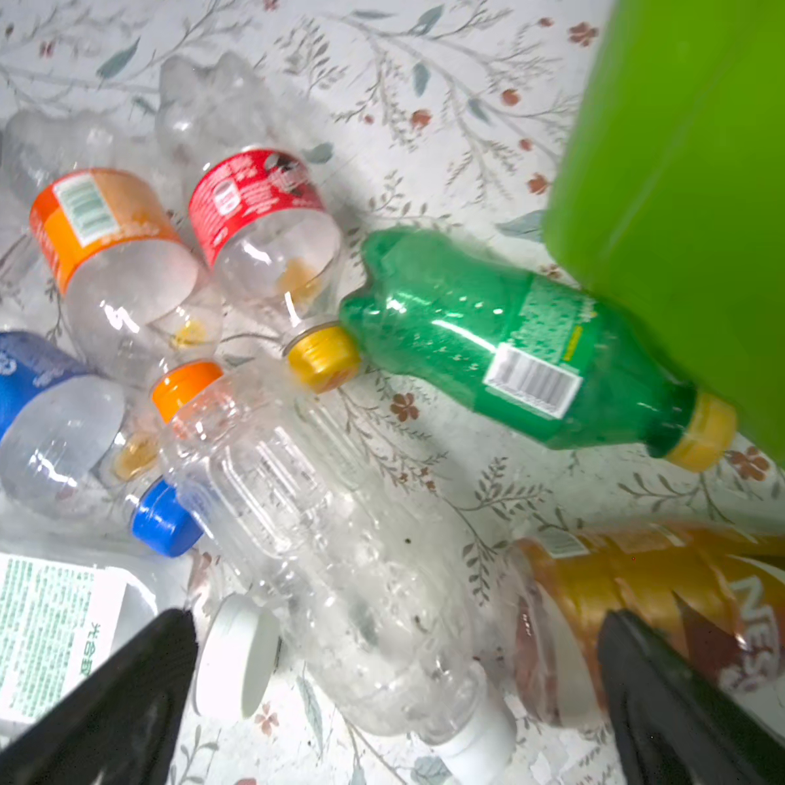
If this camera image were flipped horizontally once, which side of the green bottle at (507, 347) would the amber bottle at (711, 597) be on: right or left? left
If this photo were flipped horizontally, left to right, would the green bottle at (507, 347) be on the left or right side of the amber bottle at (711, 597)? right
